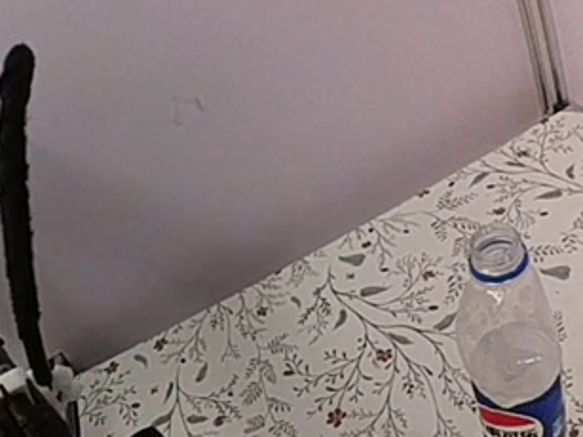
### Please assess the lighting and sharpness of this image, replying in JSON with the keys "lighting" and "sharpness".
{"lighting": "dim to moderate", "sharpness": "somewhat soft"}

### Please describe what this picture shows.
An open, clear plastic bottle stands on a white surface with a floral and leaf pattern beside a plain greyish-lilac wall, with dark equipment partly visible at the left edge.

### Can you tell how far the Pepsi bottle located at (513, 398) is from the camera, in cm? Tell me briefly.
It's about 34cm away.

### If you measured from the camera, would pixel (447, 360) or pixel (234, 299) be closer? Tell me briefly.
The closer one is pixel (447, 360).

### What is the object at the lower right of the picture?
It is a clear plastic bottle without a cap.

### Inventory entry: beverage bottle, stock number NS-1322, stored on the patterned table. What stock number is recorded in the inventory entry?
NS-1322

